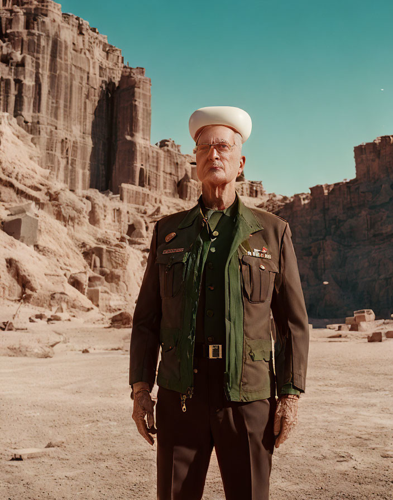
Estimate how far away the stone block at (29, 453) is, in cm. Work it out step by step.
Opposite edges: (11, 456), (48, 450)
True size ≈ 36.8 cm
Apparent size = √((48 − 11)² + (456 − 450)²) = 37 px
Focal length ≈ 490 px
Distance from the camera = focal length × true size ÷ apparent size = 490 × 36.8 ÷ 37 = 487.4 cm
